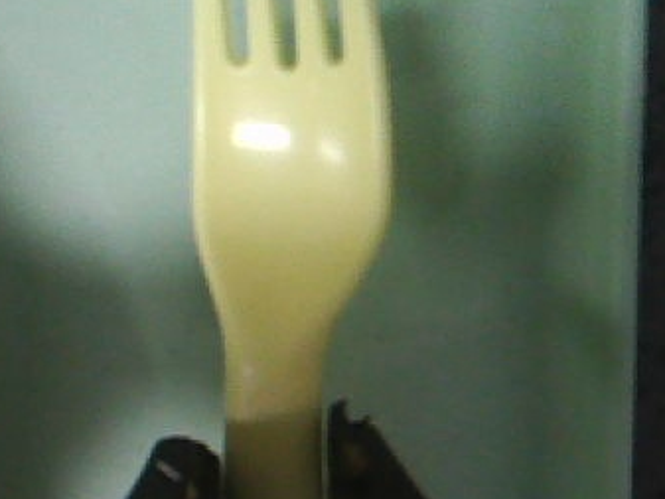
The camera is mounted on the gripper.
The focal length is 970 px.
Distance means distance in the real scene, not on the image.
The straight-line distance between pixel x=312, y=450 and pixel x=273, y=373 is 1.0 cm.
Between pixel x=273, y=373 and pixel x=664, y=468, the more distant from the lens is pixel x=664, y=468.
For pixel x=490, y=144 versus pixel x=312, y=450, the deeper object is pixel x=490, y=144.
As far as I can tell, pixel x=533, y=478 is 14.0 cm from the camera.
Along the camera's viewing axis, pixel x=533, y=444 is 14.0 cm out.
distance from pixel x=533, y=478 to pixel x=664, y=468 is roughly 1.9 cm
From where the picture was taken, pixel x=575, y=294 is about 13.6 cm away.
